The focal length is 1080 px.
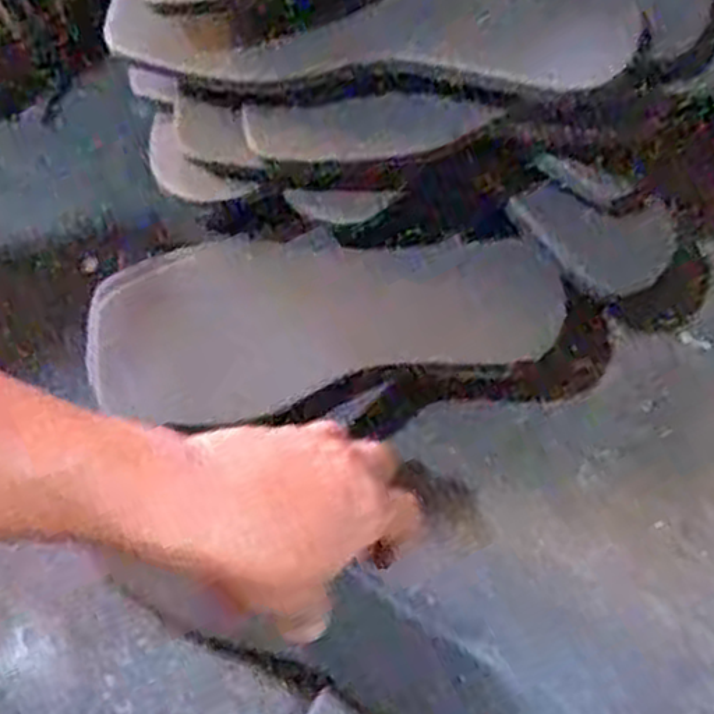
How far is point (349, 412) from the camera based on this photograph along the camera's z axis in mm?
553

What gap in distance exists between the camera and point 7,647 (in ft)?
1.788

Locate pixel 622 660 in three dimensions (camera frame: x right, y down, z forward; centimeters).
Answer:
(13.5, 15.4, 54.4)

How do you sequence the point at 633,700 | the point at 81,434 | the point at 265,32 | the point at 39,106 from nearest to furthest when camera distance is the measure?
the point at 81,434 < the point at 265,32 < the point at 633,700 < the point at 39,106

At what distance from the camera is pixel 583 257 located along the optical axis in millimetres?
571

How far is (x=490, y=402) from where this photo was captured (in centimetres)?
56.8

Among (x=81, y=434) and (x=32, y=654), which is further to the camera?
(x=32, y=654)

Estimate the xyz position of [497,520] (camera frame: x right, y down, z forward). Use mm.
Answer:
(73, 86, 563)

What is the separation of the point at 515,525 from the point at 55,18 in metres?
0.382

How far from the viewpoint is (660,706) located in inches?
21.07

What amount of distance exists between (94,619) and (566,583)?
0.246 meters

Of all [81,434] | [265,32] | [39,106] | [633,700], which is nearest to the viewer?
[81,434]

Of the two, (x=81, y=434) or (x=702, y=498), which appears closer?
(x=81, y=434)

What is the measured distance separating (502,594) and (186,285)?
230 mm

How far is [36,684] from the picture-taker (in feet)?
1.779

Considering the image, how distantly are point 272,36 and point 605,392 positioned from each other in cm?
25.4

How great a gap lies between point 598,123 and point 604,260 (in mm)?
73

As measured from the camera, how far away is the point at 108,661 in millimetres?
543

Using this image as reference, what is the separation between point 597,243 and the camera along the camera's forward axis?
570 mm

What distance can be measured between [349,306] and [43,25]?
0.239 m

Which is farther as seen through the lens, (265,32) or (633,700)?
(633,700)

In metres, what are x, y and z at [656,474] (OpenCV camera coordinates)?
(0.159, 0.063, 0.578)

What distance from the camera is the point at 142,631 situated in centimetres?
54.4
